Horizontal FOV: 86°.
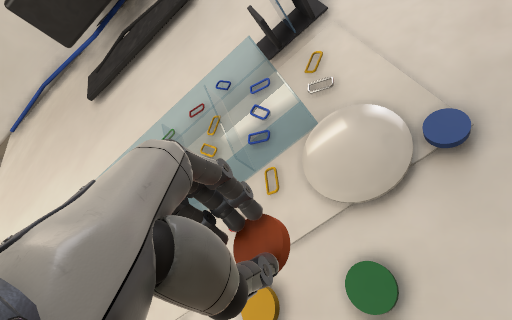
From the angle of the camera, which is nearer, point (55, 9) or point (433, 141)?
point (433, 141)

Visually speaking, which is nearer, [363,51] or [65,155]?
[363,51]

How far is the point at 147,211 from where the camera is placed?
0.302 feet

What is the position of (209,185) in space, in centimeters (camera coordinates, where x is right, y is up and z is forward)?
(-3.0, -1.6, 17.7)

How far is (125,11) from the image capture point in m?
1.05

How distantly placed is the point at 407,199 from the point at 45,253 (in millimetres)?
280

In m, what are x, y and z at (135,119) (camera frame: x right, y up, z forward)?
(-0.286, 0.096, 0.648)

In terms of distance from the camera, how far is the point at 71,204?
0.09 m

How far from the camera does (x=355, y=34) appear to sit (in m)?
0.38

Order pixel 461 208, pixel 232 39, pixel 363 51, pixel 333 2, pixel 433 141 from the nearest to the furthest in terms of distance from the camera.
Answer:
pixel 461 208 < pixel 433 141 < pixel 363 51 < pixel 333 2 < pixel 232 39

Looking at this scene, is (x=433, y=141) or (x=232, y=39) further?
(x=232, y=39)

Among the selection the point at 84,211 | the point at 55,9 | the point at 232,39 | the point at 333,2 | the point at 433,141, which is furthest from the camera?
the point at 55,9

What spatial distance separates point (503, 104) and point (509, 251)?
132mm

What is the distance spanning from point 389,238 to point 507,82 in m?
0.18

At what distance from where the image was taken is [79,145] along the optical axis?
778mm

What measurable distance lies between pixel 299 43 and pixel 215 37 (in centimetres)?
23.5

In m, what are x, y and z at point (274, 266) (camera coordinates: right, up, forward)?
(0.012, -0.067, 0.172)

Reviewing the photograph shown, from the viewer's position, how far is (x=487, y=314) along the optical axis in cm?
20.5

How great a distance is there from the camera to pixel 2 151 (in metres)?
2.22

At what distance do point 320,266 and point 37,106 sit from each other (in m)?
1.46

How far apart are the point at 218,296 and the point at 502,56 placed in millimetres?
339

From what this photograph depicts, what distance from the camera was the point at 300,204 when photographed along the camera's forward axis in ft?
1.05

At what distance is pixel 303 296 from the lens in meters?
0.28
